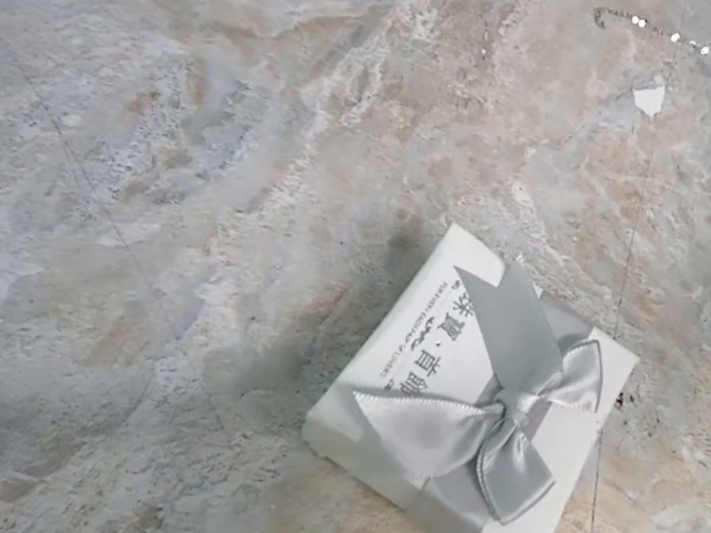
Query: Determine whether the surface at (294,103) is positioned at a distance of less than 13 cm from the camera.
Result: no
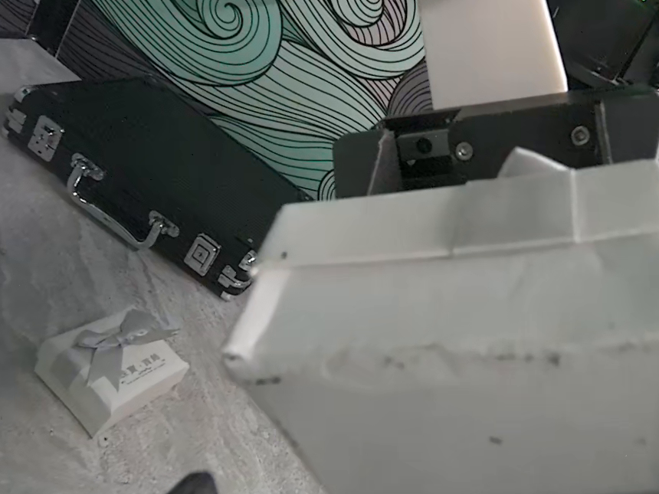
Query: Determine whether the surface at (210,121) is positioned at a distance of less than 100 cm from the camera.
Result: yes
